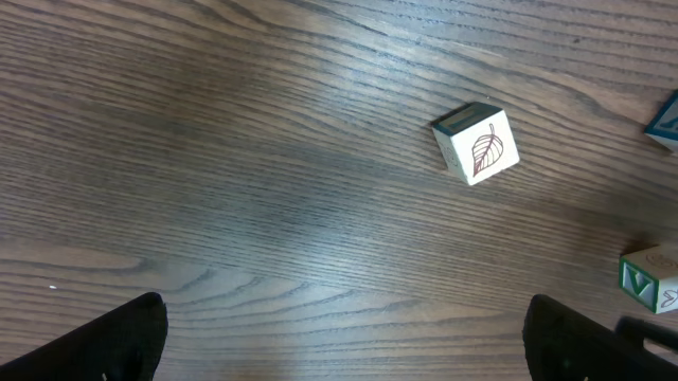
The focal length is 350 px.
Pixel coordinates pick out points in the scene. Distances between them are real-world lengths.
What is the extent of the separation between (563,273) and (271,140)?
0.226 metres

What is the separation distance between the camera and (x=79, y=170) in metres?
0.191

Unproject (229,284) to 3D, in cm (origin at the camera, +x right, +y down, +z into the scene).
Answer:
(-7.3, 6.1, 22.6)

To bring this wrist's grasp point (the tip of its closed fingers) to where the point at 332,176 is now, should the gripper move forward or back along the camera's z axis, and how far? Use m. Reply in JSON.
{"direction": "forward", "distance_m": 0.110}

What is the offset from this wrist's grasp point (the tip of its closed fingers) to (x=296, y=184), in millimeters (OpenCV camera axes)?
(-25, -38, 110)

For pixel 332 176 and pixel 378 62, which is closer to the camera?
pixel 378 62

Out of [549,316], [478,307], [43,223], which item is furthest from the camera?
[478,307]

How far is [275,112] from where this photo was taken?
189 millimetres

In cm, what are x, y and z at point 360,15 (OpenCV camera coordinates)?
(1.0, -9.0, 17.5)

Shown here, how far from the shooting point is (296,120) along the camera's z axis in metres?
0.192

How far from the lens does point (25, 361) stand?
0.060 meters

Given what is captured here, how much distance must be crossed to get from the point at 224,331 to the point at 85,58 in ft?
0.607

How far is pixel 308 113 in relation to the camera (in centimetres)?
19.1

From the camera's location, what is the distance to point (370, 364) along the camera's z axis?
0.263m

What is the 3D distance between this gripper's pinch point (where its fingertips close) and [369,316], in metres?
0.163

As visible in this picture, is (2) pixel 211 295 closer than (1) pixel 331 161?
No

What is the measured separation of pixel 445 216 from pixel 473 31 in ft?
0.359

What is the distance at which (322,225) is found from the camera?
0.217m

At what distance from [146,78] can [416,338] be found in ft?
0.805

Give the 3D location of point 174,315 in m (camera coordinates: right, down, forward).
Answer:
(-0.112, 0.084, 0.232)

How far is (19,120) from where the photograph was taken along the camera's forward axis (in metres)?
0.179

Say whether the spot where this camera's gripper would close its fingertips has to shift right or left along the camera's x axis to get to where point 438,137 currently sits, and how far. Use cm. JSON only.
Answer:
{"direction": "right", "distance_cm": 5.6}

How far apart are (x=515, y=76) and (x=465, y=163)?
64 millimetres

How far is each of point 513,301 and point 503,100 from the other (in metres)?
0.149

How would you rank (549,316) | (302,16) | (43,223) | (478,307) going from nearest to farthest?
(549,316)
(302,16)
(43,223)
(478,307)

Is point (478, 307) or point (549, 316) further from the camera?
point (478, 307)

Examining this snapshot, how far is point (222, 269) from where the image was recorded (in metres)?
0.222
